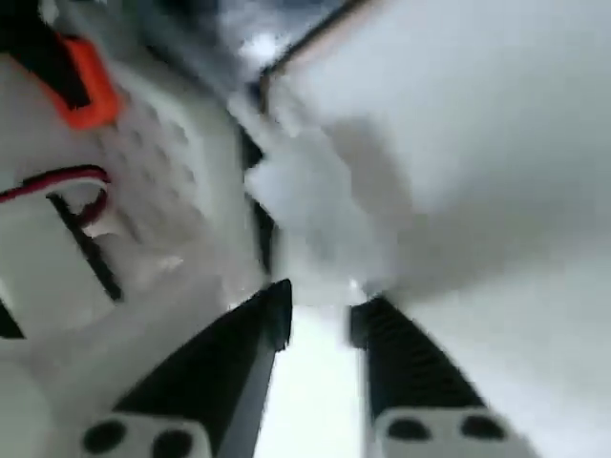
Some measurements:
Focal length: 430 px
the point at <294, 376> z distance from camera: 6.6 inches
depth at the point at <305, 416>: 6.9 inches
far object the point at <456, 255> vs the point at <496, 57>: The point at <456, 255>
